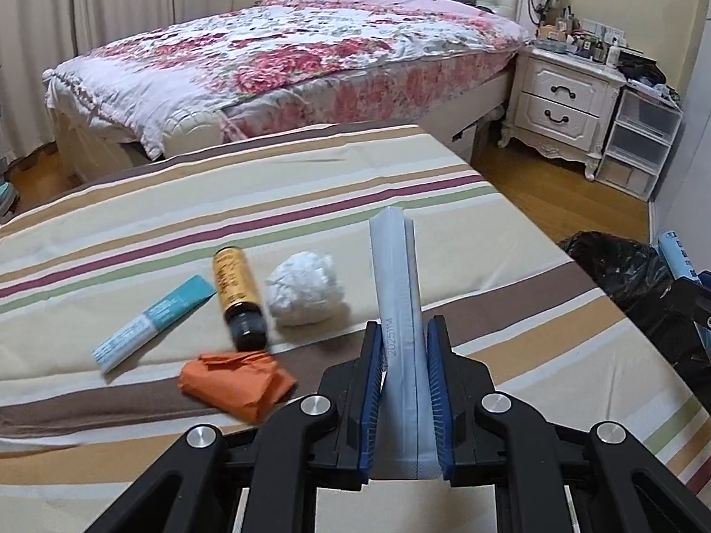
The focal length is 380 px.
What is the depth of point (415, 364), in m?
0.11
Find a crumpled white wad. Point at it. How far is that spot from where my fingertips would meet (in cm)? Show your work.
Where the fingertips would meet: pixel (403, 337), depth ≈ 13.1 cm
Crumpled white wad: pixel (306, 288), depth ≈ 18.6 cm
Forward = object depth − fingertip depth = 18.6 − 13.1 = 5.5 cm
Right of the fingertips ≈ -5.0 cm
Down from the fingertips ≈ -1.0 cm
Distance = √(forward² + right² + down²) = √(5.5² + (-5.0)² + (-1.0)²) = 7.5 cm
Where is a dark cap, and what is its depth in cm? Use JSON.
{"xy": [247, 330], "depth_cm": 18.0}
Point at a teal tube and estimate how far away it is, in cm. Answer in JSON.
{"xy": [154, 321], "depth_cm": 18.3}
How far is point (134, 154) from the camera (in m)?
0.55
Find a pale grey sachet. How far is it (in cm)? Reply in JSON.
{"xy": [395, 318], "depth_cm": 11.6}
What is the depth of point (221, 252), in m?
0.21
